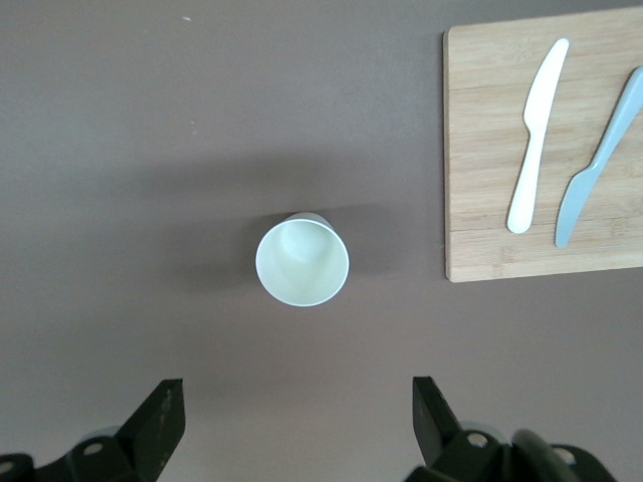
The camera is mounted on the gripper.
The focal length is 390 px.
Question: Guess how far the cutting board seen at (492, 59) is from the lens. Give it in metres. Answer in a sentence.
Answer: Seen from the camera, the cutting board seen at (492, 59) lies at a depth of 0.342 metres.

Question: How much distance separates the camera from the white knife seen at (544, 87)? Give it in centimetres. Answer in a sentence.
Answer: From where the picture was taken, the white knife seen at (544, 87) is about 34.6 centimetres away.

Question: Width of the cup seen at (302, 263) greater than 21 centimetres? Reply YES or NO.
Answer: NO

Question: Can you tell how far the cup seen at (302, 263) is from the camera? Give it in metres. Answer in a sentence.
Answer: The camera sees the cup seen at (302, 263) at a depth of 0.390 metres.

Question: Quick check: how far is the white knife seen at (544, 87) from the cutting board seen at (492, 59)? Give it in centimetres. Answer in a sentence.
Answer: Between the white knife seen at (544, 87) and the cutting board seen at (492, 59), the distance is 5.4 centimetres.

